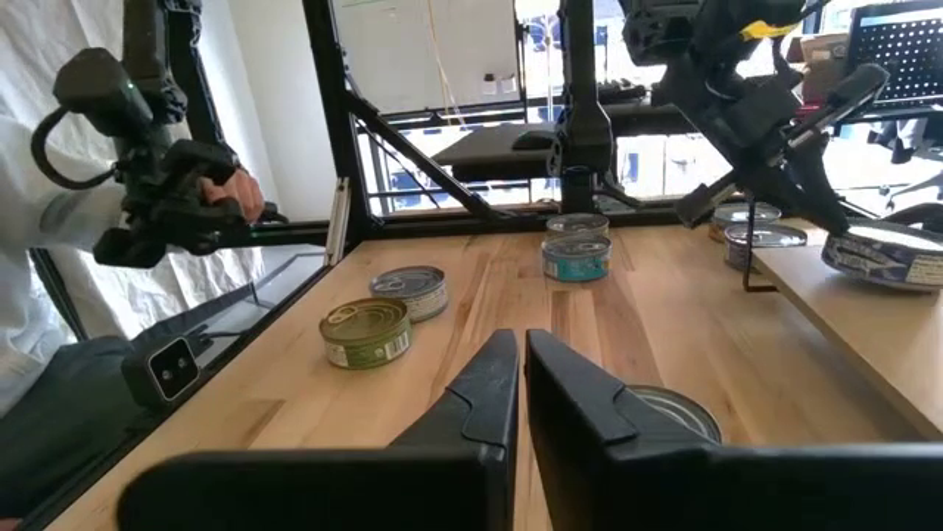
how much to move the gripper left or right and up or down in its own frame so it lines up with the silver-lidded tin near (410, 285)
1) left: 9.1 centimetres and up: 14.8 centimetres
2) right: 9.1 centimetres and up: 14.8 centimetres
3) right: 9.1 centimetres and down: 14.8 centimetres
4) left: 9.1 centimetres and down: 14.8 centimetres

4

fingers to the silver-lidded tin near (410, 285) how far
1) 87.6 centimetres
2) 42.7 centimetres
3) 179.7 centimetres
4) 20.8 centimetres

2

